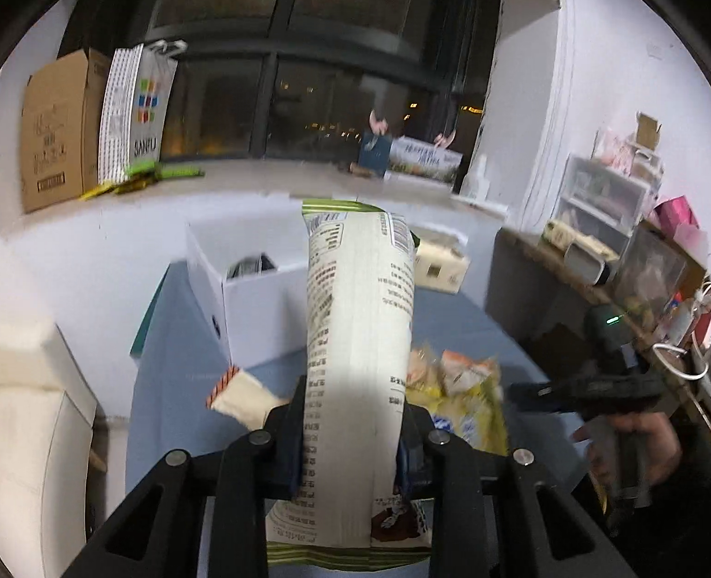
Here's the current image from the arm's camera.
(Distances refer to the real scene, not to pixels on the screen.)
(1) how far away is point column 486, row 331 from point column 422, row 126
No need to be exact.
Solution: 98 centimeters.
(2) how far away is point column 578, row 309 from point column 320, row 166
No need to be exact.
Solution: 125 centimeters.
(3) how far away is point column 392, row 330 from point column 290, row 169
No need to be exact.
Solution: 80 centimeters.
(4) How far does the camera sit from point column 320, row 166? No need to be exact.
Solution: 89 centimeters.
(5) Point column 422, row 126 is it farther from camera than point column 392, row 330? (yes/no)
Solution: Yes.
(6) Next: point column 486, row 331 or point column 578, row 309, which is closer to the camera?
Solution: Point column 486, row 331.
